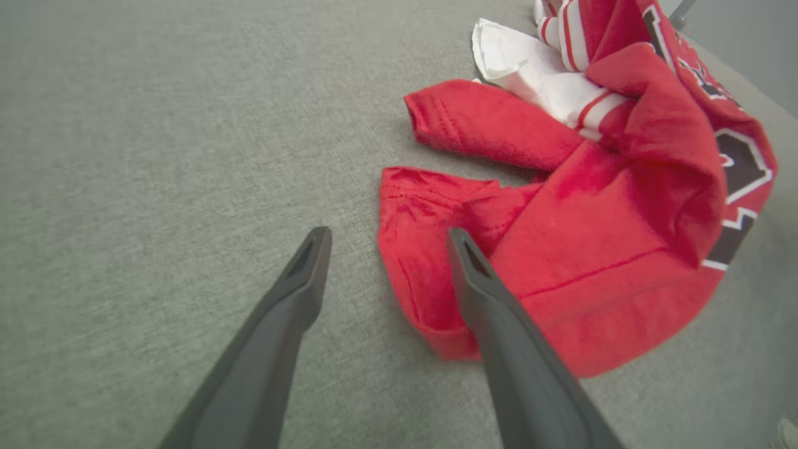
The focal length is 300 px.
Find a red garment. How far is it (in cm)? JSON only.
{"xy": [611, 239], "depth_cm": 11.2}
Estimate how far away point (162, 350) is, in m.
0.095
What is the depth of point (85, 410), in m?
0.083
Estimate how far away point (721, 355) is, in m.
0.142
